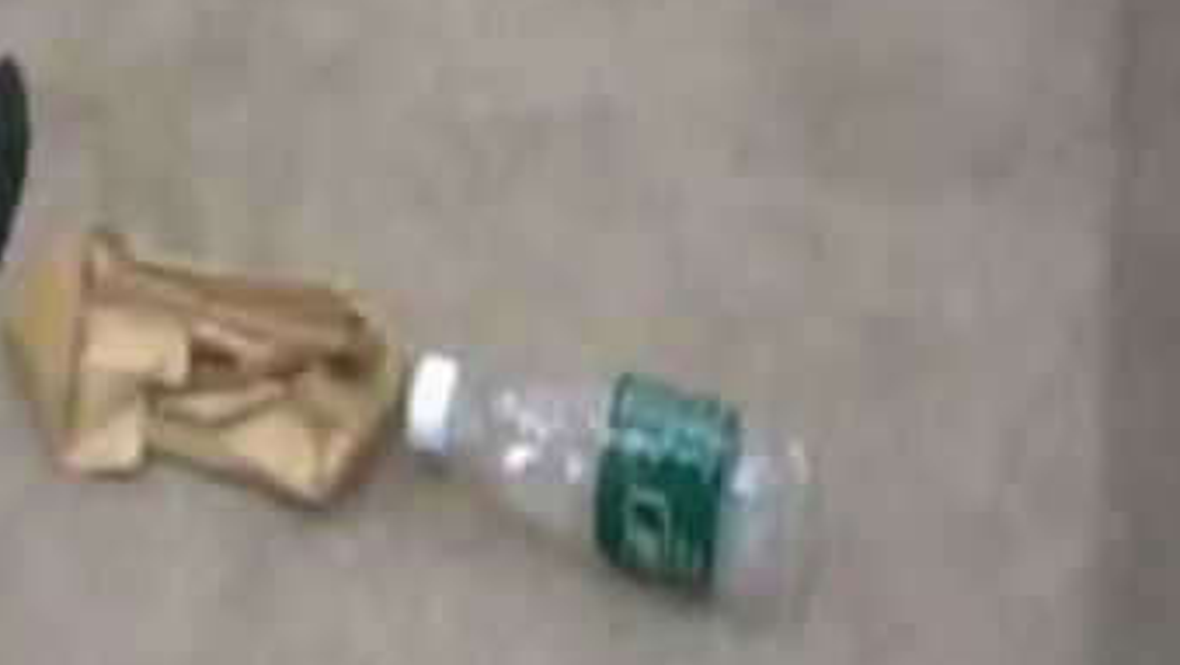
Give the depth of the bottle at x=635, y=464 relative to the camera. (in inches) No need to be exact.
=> about 28 in
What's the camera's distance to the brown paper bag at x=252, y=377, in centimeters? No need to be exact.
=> about 76 cm
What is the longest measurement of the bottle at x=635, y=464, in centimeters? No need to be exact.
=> about 18 cm
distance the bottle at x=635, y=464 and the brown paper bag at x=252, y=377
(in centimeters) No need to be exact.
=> about 18 cm
